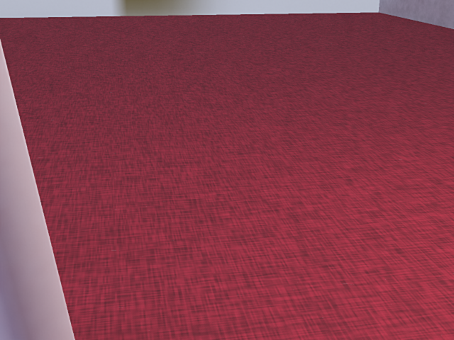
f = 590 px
[INFO] the point at [5, 86]–the point at [167, 45] distance (meters): 2.98
[INFO] sensor-to-point at [5, 86] distance (meters): 0.33
[INFO] the point at [15, 95] range from camera (meters): 2.11
[INFO] deeper object, the point at [167, 45] vs the point at [25, 253]: point at [167, 45]
[INFO] line length the point at [389, 123] to the point at [25, 253] (meters): 1.57
[INFO] camera range to the point at [389, 123] (meters): 1.78
